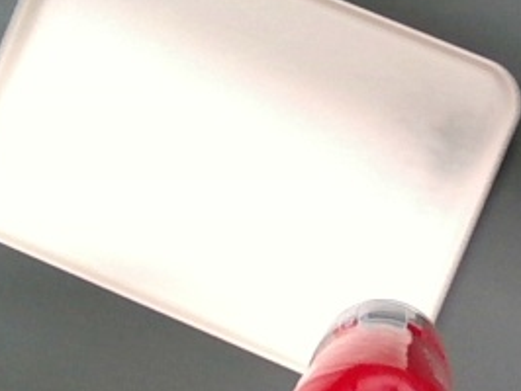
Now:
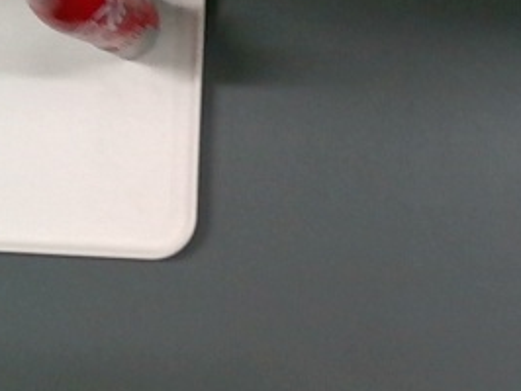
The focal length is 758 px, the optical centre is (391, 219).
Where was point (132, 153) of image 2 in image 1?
[369, 282]
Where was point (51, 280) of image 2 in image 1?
[243, 376]
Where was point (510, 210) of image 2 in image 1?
out of view
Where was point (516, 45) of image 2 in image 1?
out of view
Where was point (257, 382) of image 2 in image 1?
out of view
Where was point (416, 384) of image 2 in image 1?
out of view
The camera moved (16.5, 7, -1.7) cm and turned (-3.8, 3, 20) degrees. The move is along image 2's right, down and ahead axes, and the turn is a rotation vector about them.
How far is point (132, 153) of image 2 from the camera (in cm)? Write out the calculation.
Same point in image 1: (369, 282)
Lens distortion: small
Without the rotation = (369, 282) rotated by (3.8, -3, -20) degrees = (344, 243)
Disparity in x = 344 − 132 = 212 px
Pixels from centre = 344 − 391 = -47 px
Depth = (focal length × move right − pixels from centre × move ahead) / disparity = (758 × 16.5 − (-47) × (-1.7)) / 212 = (12507 − 79.9) / 212 = 12427.1 / 212 = 58.6 cm
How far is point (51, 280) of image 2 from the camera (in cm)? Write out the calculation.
Same point in image 1: (243, 376)
Lens distortion: small
Without the rotation = (243, 376) rotated by (3.8, -3, -20) degrees = (258, 374)
Disparity in x = 258 − 51 = 207 px
Pixels from centre = 258 − 391 = -133 px
Depth = (focal length × move right − pixels from centre × move ahead) / disparity = (758 × 16.5 − (-133) × (-1.7)) / 207 = (12507 − 226.1) / 207 = 12280.9 / 207 = 59.3 cm
